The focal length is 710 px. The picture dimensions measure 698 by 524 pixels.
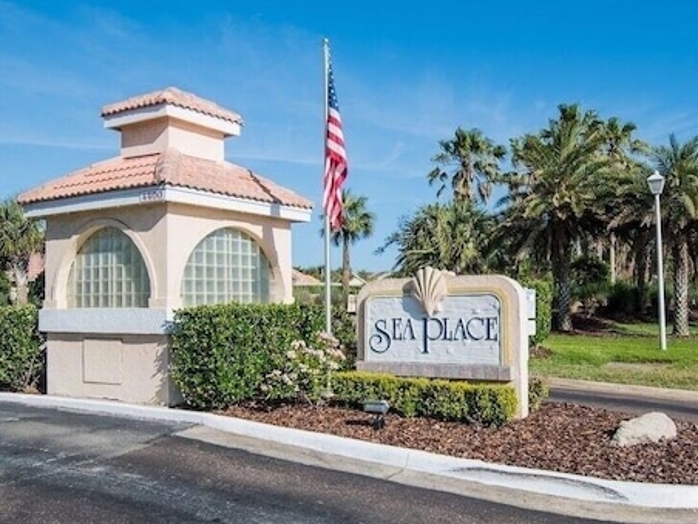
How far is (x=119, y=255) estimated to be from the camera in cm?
1166

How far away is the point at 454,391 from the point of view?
8.59 metres

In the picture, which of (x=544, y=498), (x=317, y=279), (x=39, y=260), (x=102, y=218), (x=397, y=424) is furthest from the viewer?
(x=317, y=279)

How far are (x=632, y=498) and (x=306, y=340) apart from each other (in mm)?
5890

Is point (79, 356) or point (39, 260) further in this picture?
point (39, 260)

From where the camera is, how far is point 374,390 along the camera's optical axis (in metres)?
9.32

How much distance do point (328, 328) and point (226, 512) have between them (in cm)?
534

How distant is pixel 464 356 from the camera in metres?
9.00

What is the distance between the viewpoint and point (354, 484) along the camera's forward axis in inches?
262

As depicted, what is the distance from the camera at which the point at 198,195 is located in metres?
10.9

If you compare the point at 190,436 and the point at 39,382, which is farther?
the point at 39,382

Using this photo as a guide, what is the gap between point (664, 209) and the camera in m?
23.7

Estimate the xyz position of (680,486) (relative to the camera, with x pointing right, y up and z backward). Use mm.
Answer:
(2942, -1990, -6043)

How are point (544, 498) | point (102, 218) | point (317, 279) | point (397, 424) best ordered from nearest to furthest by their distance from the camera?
point (544, 498), point (397, 424), point (102, 218), point (317, 279)

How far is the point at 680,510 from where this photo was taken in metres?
5.79

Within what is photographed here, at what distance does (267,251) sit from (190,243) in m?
1.64

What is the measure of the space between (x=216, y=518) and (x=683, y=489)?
400cm

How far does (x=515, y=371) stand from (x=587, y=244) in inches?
927

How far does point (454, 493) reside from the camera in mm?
6371

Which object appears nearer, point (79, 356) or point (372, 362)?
point (372, 362)

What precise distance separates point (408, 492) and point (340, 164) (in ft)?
20.7

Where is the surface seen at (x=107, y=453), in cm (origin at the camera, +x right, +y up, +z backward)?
(-264, -210, -791)

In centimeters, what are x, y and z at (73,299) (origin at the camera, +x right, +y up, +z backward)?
(-461, -63, -1223)
